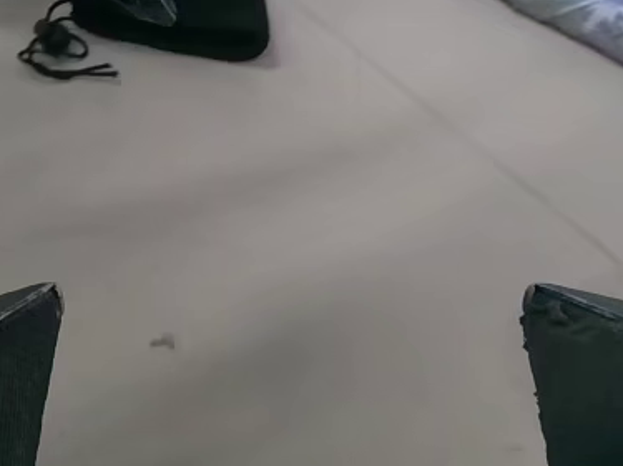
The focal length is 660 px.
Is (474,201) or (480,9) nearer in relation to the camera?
(474,201)

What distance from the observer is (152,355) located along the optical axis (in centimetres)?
20.5

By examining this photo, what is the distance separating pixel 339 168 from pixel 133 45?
0.125 metres

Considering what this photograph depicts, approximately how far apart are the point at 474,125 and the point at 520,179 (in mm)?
43

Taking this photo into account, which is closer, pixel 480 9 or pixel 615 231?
pixel 615 231

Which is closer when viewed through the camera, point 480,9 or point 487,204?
point 487,204

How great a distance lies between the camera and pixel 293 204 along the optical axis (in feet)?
0.920

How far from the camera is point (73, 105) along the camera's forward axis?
0.289 meters

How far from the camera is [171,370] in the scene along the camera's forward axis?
0.659 ft

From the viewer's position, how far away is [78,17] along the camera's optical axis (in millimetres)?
326

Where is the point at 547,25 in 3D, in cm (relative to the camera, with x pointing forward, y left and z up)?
(46.4, -15.6, 13.9)

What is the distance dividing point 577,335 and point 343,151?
0.233 metres

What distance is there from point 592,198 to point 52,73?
10.49 inches

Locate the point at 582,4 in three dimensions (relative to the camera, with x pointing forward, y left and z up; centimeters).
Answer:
(43.6, -16.8, 14.3)

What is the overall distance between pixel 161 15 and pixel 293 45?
0.079 metres

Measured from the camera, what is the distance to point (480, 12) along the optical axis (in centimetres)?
45.7

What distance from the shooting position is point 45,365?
9.1 centimetres

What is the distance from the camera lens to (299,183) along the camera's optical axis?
0.291 metres

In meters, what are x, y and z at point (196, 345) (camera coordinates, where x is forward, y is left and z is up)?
(0.214, 0.038, -0.038)

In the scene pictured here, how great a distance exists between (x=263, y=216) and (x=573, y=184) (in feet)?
0.544

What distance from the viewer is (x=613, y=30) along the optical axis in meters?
0.430
